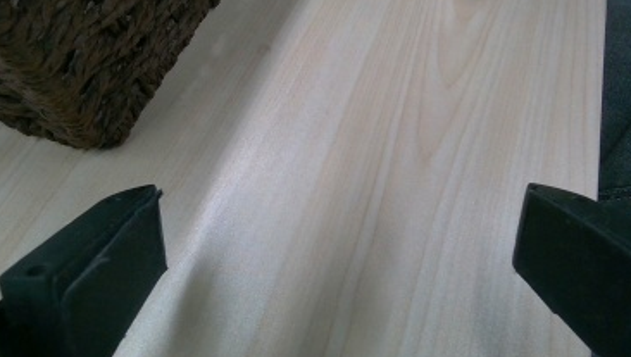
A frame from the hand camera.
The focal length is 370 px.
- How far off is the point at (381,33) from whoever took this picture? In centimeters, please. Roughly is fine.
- Roughly 17 centimeters
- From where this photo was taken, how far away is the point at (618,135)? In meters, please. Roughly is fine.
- Roughly 0.27 meters
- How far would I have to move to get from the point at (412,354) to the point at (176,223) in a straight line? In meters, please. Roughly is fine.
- Roughly 0.09 meters
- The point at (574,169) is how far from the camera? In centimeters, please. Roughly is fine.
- Roughly 16 centimeters
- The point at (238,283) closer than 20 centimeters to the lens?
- Yep
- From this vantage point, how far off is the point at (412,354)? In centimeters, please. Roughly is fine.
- Roughly 12 centimeters
